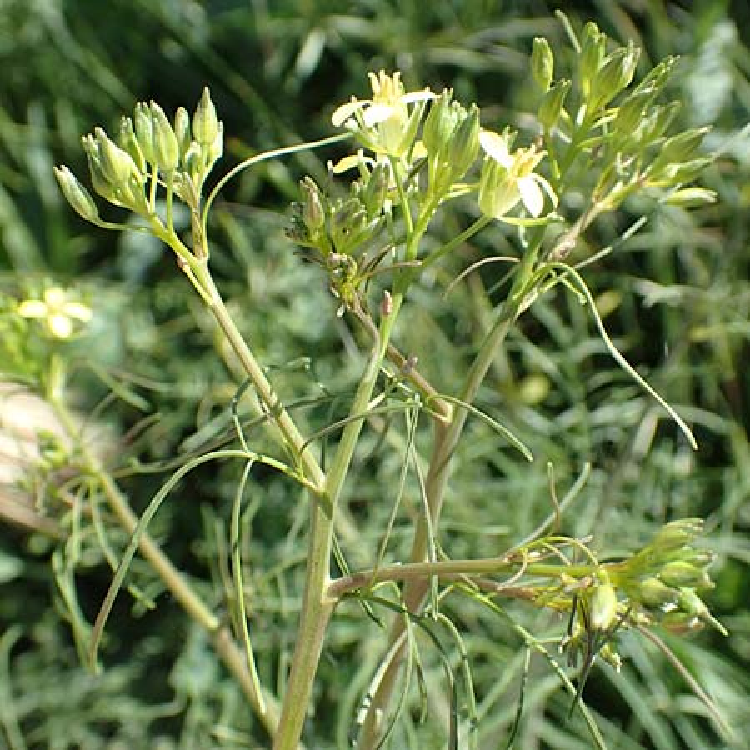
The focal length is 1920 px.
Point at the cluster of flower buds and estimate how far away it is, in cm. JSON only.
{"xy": [619, 122], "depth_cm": 18.1}
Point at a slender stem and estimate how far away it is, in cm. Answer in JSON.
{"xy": [172, 574], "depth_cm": 23.9}
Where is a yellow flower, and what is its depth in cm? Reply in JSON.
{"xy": [385, 115], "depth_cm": 17.6}
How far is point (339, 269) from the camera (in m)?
0.173
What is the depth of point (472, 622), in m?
0.305
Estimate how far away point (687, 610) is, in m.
0.162
